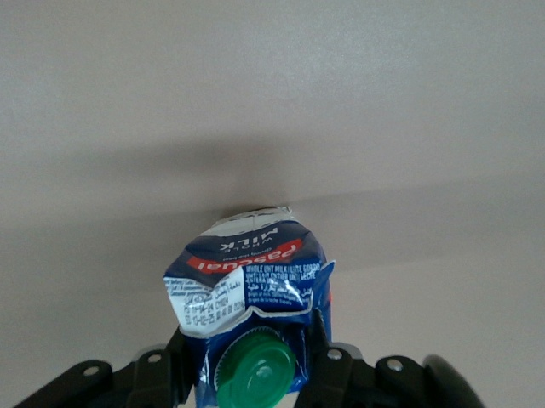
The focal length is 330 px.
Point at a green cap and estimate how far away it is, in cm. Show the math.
Location: (256, 369)
Opposite edges: (218, 368), (294, 368)
Span in the image = 294 - 218 = 76 px
Real span: about 2.8 cm
Distance from the camera = focal length * real span / span in the image = 330 * 2.8 / 76 = 12.2 cm
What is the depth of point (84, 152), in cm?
29.0
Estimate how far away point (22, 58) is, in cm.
26.7
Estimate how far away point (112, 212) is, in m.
0.306
